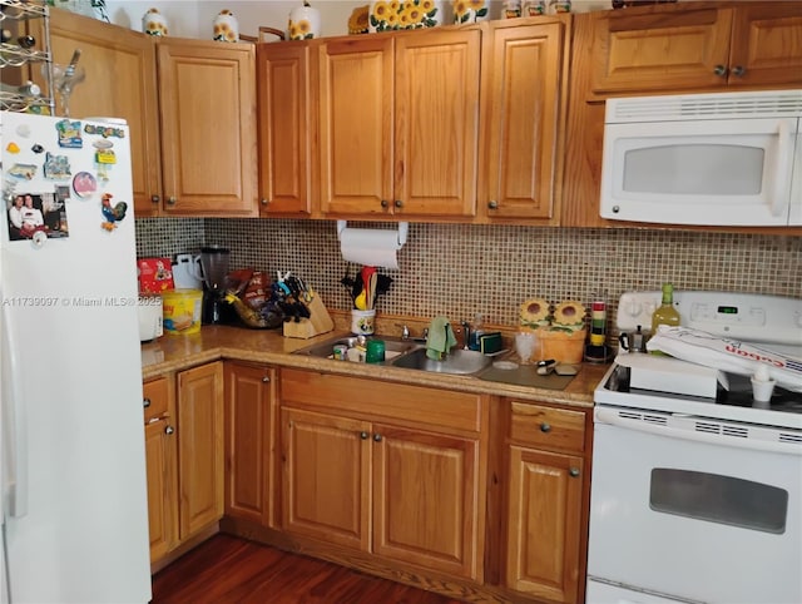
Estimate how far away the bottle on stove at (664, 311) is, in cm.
251.4
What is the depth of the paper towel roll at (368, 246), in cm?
303.1
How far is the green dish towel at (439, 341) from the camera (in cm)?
280.1
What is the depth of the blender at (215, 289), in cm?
346.3
